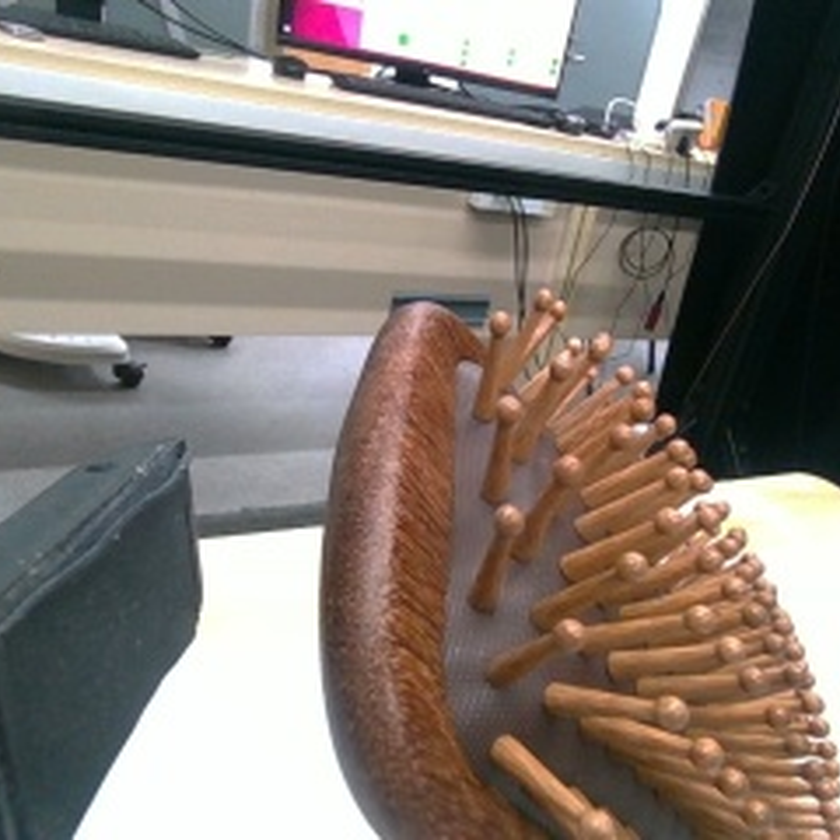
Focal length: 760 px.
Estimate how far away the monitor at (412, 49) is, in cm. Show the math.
Physical size ~ 53.0 cm
Endpoints: (313, 49), (565, 49)
Size in pixels = 565 - 313 = 252 px
Distance from the camera = focal length * physical size / size in pixels = 760 * 53.0 / 252 = 159.8 cm
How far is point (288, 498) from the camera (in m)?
1.455
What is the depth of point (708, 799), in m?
0.074
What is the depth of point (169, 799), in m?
0.238
